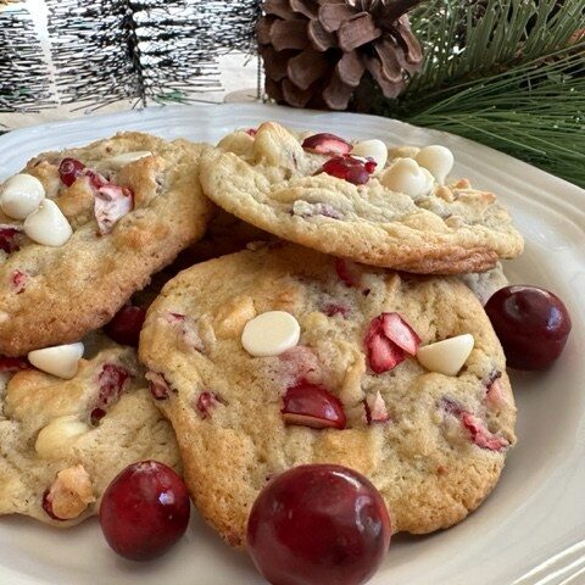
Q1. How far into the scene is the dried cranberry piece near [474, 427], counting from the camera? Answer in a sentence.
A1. Measured from the camera, the dried cranberry piece near [474, 427] is 211 millimeters away.

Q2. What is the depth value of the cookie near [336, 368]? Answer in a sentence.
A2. The image puts the cookie near [336, 368] at a depth of 215 millimeters.

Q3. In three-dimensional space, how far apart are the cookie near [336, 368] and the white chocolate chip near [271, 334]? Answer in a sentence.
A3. distance from the cookie near [336, 368] to the white chocolate chip near [271, 334] is roughly 14 millimeters

